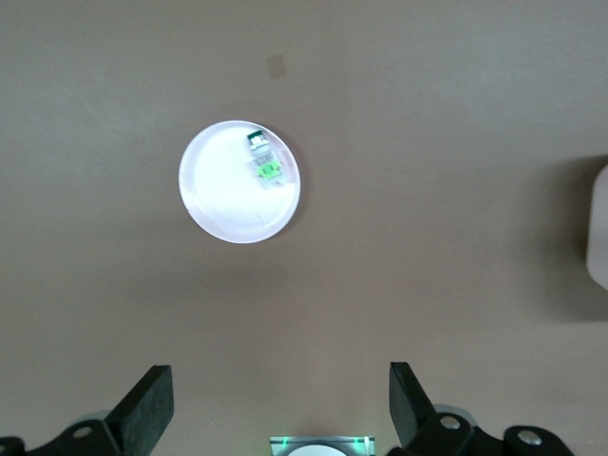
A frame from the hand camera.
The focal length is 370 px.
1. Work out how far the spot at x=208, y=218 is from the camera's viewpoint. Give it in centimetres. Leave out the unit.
58.4
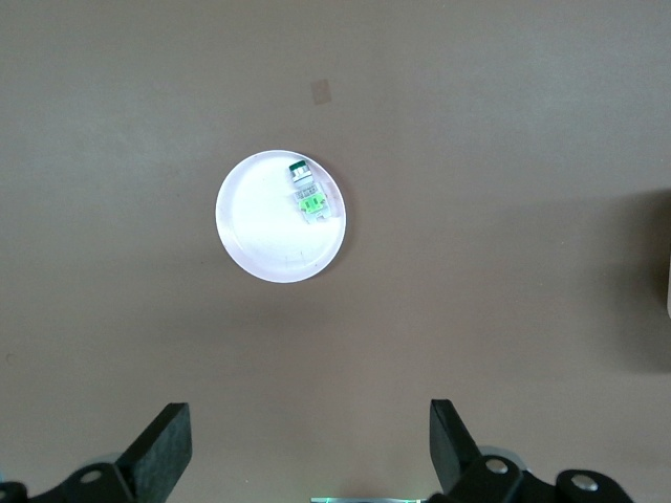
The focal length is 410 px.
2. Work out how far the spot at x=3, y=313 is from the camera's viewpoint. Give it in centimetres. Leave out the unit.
67.7
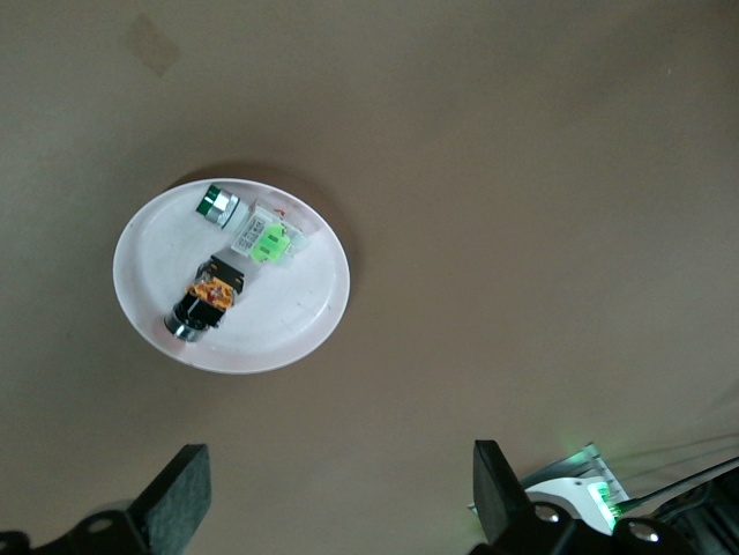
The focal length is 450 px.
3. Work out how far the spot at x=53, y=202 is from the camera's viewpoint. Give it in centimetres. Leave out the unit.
32.4
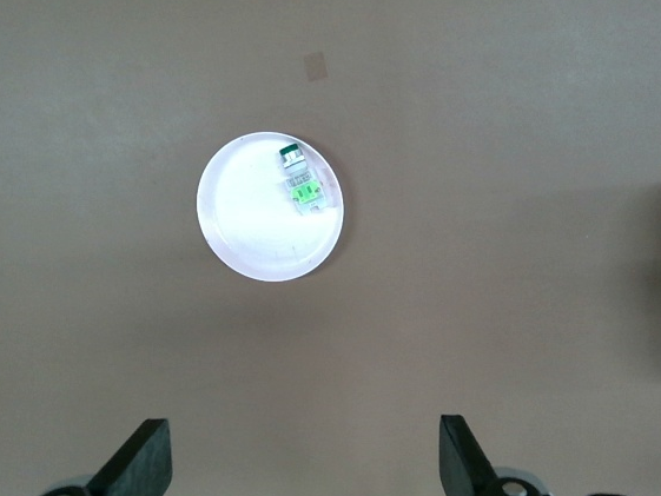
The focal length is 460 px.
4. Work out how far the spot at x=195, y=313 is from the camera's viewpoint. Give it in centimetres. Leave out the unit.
62.7
